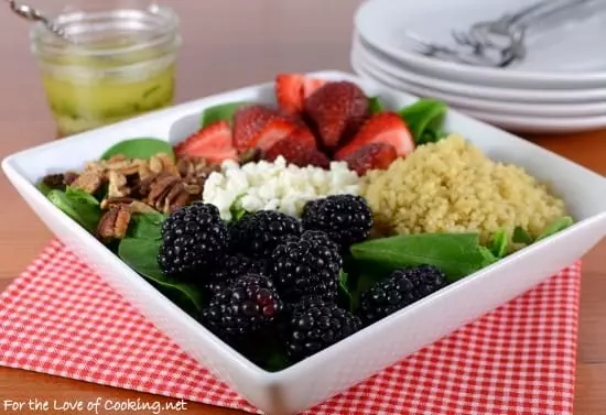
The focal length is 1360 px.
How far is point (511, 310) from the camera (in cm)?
53.7
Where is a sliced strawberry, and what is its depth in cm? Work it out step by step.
Location: (381, 134)
Endpoints: (337, 151), (408, 130)
Span in pixels = sqrt((408 - 337)^2 + (151 - 130)^2) = 74 px
True span: about 3.4 cm
Distance = focal length * true span / span in pixels = 1360 * 3.4 / 74 = 62.5 cm
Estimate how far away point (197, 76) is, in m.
0.769
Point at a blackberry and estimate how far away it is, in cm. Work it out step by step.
Location: (400, 291)
Endpoints: (359, 312), (441, 271)
Span in pixels = sqrt((441 - 359)^2 + (312 - 271)^2) = 92 px
True span: about 3.3 cm
Distance = focal length * true span / span in pixels = 1360 * 3.3 / 92 = 48.8 cm
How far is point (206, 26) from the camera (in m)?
0.867
